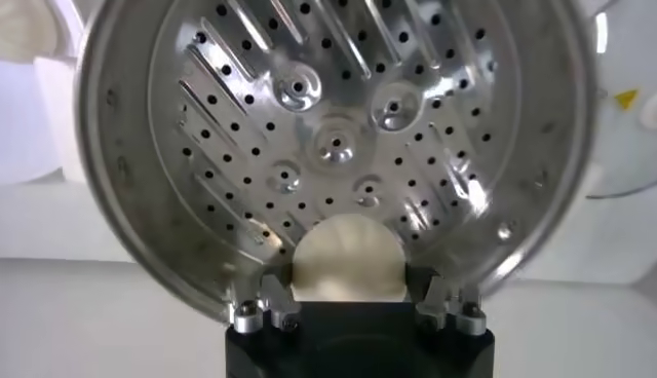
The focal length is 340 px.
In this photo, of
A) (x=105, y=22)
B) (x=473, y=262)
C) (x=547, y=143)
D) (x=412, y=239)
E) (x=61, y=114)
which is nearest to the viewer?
(x=105, y=22)

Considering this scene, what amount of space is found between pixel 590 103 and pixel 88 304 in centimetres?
57.2

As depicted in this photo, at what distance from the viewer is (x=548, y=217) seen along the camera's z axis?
0.225m

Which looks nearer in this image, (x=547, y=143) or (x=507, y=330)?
(x=547, y=143)

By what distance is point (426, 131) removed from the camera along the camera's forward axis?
0.261m

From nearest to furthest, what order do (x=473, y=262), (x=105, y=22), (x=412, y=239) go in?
(x=105, y=22) < (x=473, y=262) < (x=412, y=239)

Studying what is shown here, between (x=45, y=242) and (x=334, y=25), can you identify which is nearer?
(x=334, y=25)

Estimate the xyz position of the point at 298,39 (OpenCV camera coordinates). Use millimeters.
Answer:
(-23, -102, 226)

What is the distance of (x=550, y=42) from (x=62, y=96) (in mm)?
279

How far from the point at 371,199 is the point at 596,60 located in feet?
0.571

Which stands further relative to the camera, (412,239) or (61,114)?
(412,239)

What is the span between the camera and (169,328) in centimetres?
43.1

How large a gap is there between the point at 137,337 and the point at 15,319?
0.504 feet

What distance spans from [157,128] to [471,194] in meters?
0.259

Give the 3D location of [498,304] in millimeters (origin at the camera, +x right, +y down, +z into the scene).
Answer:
(261, 179, 525)

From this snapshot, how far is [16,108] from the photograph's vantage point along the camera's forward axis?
36.9 cm

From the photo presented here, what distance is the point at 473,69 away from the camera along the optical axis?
23.8cm

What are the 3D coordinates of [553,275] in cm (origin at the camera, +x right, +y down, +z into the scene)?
(38.8, 14.9, 58.4)

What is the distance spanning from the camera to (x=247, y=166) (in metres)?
0.273

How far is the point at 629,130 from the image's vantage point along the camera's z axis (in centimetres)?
44.2

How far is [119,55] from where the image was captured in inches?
7.19

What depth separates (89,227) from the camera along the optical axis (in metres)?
0.462

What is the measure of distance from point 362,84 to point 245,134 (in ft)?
0.314
